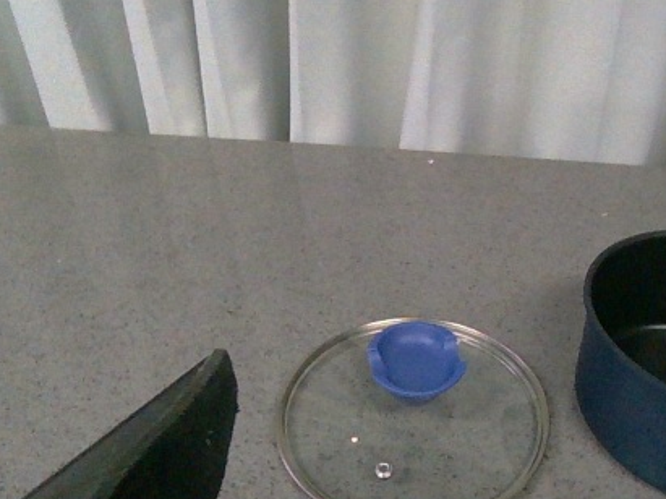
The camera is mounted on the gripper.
Looking down the gripper's axis, the fingertips are behind the lid near (397, 462) by 186 mm.
The end effector points straight at the lid near (397, 462) after shifting 25 mm left and 232 mm down.
